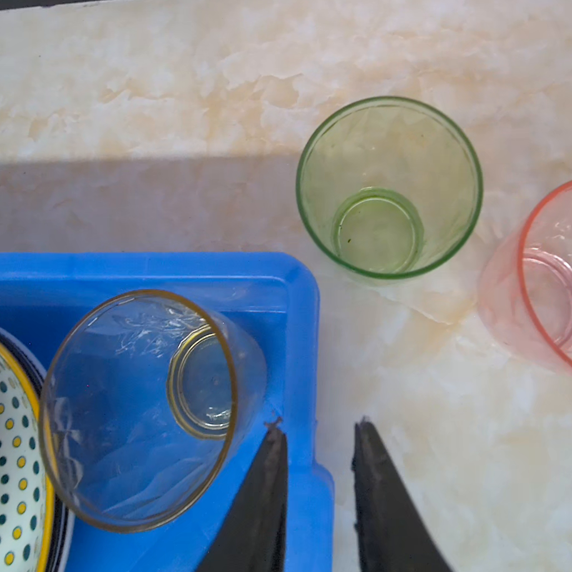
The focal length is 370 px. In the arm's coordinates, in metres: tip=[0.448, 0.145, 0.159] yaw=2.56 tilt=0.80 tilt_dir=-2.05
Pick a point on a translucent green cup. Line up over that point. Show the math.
Translucent green cup: pixel (376, 193)
Going straight down, the gripper lands at: (340, 399)
Error right in the picture ≈ 0.029 m
Error up in the picture ≈ 0.124 m
Picture right, in the arm's axes = (cos(yaw), sin(yaw)) = (cos(2.56), sin(2.56)) = (-0.836, 0.549)
Picture up, in the arm's axes = (-sin(yaw), cos(yaw)) = (-0.549, -0.836)
Move = error right × picture right + error up × picture up = 0.029 × (-0.836, 0.549) + 0.124 × (-0.549, -0.836) = (-0.092, -0.088) m
Target = tip + move = (0.448, 0.145) + (-0.092, -0.088) = (0.356, 0.057) m
Distance to move = √((-0.092)² + (-0.088)²) = 0.127 m
Lined up already (within 0.02 m)? 0.127 ≥ 0.02, so no
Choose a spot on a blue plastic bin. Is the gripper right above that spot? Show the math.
Blue plastic bin: pixel (254, 283)
Going straight down, the gripper lands at: (340, 399)
Error right in the picture ≈ -0.030 m
Error up in the picture ≈ 0.049 m
Picture right, in the arm's axes = (cos(yaw), sin(yaw)) = (cos(2.56), sin(2.56)) = (-0.836, 0.549)
Picture up, in the arm's axes = (-sin(yaw), cos(yaw)) = (-0.549, -0.836)
Move = error right × picture right + error up × picture up = -0.030 × (-0.836, 0.549) + 0.049 × (-0.549, -0.836) = (-0.002, -0.057) m
Target = tip + move = (0.448, 0.145) + (-0.002, -0.057) = (0.446, 0.088) m
Distance to move = √((-0.002)² + (-0.057)²) = 0.057 m
Lined up (within 0.02 m)? 0.057 ≥ 0.02, so no
